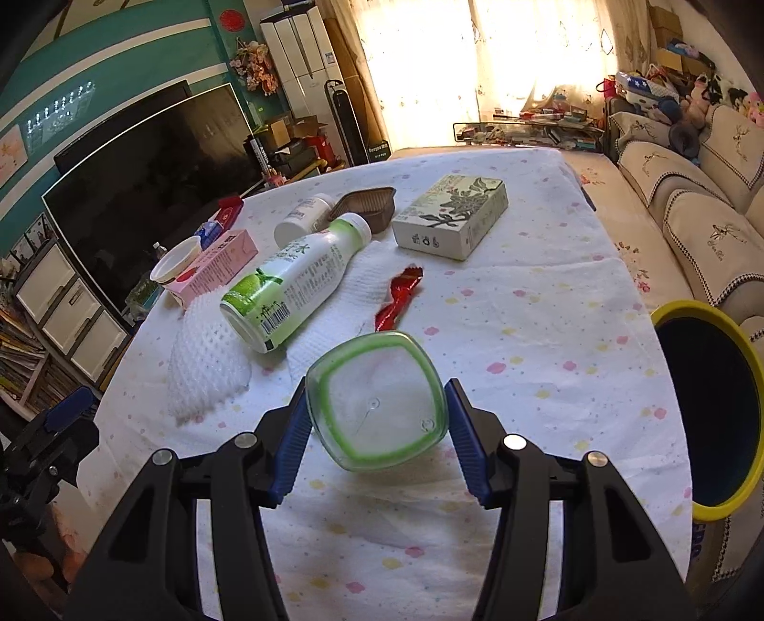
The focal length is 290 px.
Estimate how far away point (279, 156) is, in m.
1.805
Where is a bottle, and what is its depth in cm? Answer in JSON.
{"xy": [271, 300], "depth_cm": 20.3}
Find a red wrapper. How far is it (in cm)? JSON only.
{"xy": [401, 285], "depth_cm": 22.8}
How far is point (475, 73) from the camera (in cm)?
183.4
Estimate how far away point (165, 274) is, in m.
0.307
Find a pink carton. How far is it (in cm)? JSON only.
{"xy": [224, 259], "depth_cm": 32.1}
